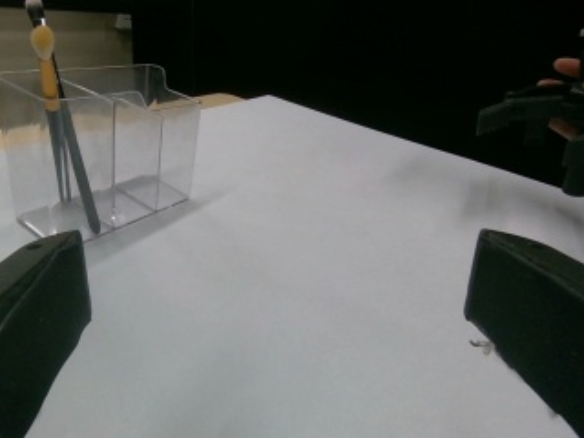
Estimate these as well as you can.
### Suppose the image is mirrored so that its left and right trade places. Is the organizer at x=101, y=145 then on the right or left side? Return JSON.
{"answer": "right"}

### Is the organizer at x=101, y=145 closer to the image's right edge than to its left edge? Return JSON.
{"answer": "no"}

